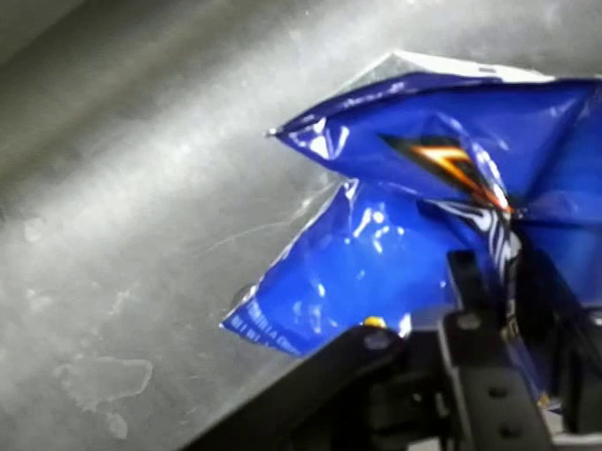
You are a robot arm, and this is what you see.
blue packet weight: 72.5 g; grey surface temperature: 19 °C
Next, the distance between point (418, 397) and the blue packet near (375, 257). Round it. That's roughly 6 centimetres.
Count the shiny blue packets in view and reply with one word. One
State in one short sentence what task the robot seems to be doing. The gripper seems to be picking up or handling a shiny blue packet.
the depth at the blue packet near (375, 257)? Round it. The depth is 17 centimetres.
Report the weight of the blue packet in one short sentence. The blue packet weighs 72.5 g.
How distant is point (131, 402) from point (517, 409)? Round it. Close to 20 centimetres.
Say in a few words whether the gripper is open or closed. Closed on the packet
